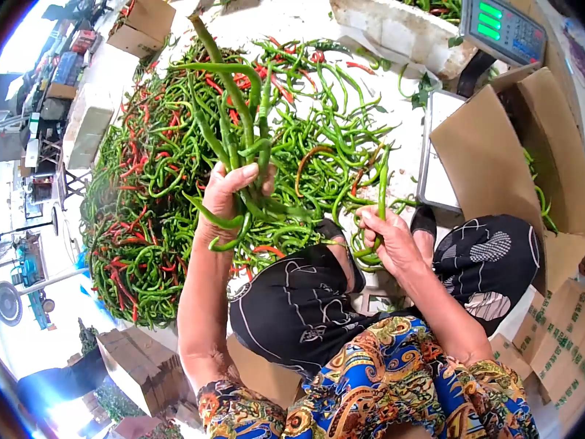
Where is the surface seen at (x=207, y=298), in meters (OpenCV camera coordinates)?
(-0.120, 0.109, 0.284)

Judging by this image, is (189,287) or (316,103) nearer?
(189,287)

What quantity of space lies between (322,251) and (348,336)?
217mm

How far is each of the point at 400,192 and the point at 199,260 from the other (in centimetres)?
55.6

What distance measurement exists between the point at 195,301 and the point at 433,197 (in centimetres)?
56.3

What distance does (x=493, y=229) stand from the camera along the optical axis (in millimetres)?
228

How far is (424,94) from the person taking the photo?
463mm

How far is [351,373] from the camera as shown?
0.249 metres

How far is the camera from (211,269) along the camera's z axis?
0.292m

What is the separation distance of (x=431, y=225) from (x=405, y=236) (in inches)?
12.77

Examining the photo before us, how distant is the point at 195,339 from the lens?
0.272m

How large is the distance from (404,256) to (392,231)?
0.043m

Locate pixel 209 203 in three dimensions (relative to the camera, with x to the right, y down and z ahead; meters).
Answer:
(-0.108, -0.021, 0.276)

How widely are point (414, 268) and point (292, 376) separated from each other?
476 mm

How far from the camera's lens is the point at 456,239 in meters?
0.365

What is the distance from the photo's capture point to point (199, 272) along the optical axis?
0.285 m

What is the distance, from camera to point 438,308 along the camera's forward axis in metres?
0.278

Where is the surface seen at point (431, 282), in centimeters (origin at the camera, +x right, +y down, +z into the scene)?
(21.1, 9.6, 28.5)

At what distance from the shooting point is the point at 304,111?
644 mm
